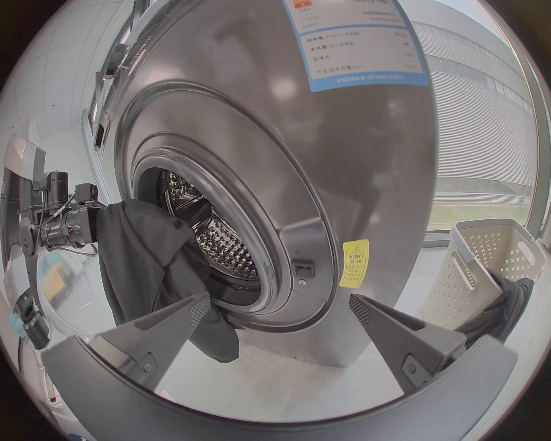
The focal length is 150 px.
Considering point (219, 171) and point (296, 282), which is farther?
point (296, 282)

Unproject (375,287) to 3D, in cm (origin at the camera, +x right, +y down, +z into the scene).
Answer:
(9.1, 6.1, 11.3)

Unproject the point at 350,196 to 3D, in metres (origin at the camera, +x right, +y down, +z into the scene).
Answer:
(0.047, -0.015, 0.086)

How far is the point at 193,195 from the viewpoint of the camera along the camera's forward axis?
518mm

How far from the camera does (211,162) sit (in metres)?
0.124

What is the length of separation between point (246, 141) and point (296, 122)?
0.039 meters

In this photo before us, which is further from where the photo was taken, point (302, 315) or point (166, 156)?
point (302, 315)

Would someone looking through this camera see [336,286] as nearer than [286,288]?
Yes

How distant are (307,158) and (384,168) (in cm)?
4.6

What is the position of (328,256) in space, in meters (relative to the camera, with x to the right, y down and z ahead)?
(0.044, 0.030, 0.119)

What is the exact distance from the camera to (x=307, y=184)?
0.310 ft

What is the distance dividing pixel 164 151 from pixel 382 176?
0.202 meters

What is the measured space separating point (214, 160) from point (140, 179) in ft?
0.575

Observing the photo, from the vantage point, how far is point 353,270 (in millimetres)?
112

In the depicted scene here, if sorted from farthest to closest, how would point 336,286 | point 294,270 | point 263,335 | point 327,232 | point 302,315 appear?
point 263,335
point 302,315
point 294,270
point 336,286
point 327,232

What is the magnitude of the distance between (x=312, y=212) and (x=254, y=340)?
0.463 m

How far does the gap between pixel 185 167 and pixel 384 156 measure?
16.3 cm

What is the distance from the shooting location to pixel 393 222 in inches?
3.24

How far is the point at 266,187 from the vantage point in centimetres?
11.3

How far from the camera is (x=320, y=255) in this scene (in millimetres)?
123

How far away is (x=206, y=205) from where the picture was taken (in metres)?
0.543

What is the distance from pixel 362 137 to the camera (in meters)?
0.067

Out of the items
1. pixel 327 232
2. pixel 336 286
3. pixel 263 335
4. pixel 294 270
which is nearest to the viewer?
pixel 327 232
